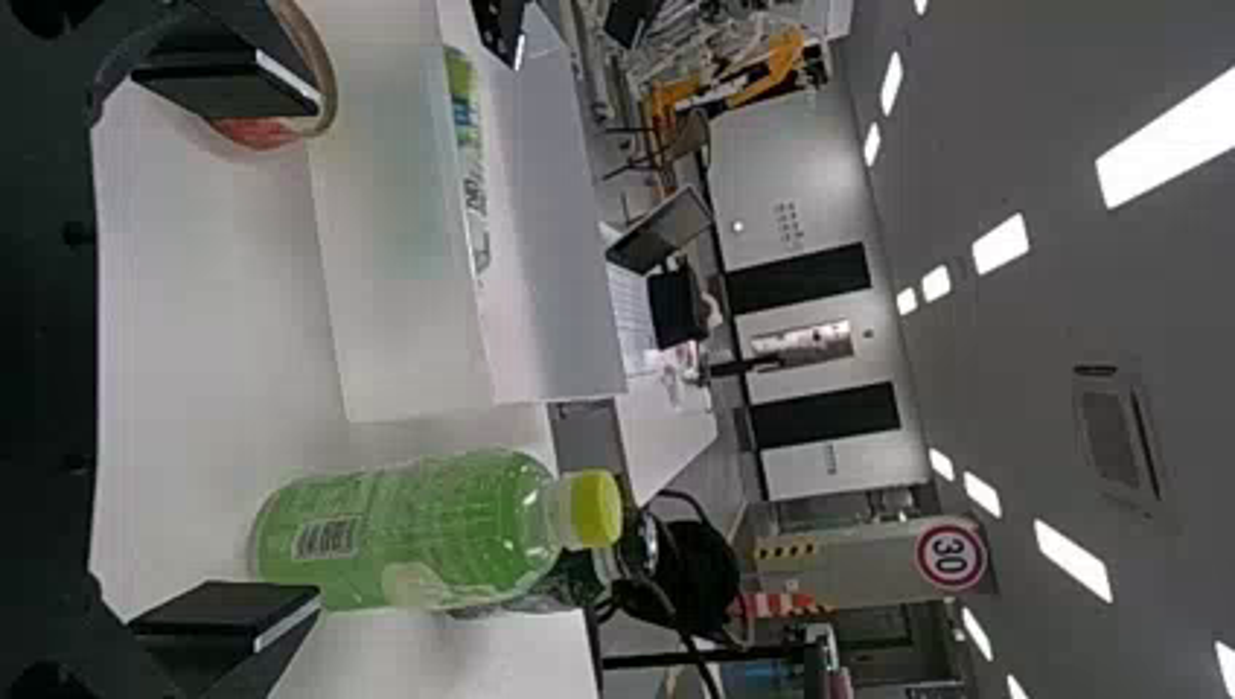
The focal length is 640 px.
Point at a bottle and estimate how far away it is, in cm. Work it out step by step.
Location: (444, 531)
Opposite edges: (253, 560), (619, 508)
Size in pixels = √((619 − 253)² + (560 − 508)²) = 370 px
True size ≈ 15.2 cm
Depth = focal length × true size ÷ size in pixels = 640 × 15.2 ÷ 370 = 26.3 cm
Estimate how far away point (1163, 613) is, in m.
3.430
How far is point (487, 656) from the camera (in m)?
0.418
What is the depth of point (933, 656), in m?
7.933
